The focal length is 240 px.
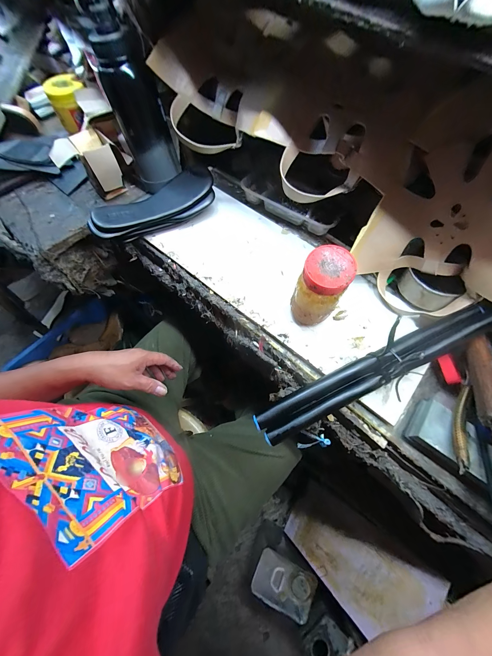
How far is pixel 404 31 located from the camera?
0.732 feet

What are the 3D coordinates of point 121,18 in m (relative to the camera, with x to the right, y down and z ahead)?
(-0.191, -0.474, 0.372)

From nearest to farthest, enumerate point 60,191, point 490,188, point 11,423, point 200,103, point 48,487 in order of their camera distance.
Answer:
point 48,487 → point 11,423 → point 490,188 → point 200,103 → point 60,191

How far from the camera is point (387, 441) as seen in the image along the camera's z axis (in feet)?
1.17

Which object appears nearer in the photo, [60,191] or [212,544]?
[212,544]

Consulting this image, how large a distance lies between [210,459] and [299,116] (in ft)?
2.07

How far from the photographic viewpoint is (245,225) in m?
0.50

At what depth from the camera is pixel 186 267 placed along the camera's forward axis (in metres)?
0.47

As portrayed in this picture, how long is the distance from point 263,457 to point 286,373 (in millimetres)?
200

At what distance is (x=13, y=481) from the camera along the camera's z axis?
20.8 cm

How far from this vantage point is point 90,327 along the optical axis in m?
0.97

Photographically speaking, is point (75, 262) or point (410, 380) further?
point (75, 262)

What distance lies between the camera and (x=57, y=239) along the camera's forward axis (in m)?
0.50

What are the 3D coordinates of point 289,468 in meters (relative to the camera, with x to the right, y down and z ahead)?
(0.091, 0.294, 0.507)

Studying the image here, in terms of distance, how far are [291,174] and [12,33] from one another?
1046 mm

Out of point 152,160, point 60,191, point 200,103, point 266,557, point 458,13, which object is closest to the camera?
point 458,13

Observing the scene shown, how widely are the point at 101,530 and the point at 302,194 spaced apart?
48.9 cm

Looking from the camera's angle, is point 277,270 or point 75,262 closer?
point 277,270

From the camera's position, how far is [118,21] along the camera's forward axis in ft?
1.25

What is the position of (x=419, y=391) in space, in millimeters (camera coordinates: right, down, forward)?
(270, 98, 378)

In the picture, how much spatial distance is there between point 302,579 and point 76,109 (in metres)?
1.29

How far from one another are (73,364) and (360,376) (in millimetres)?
432

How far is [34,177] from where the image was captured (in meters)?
0.57
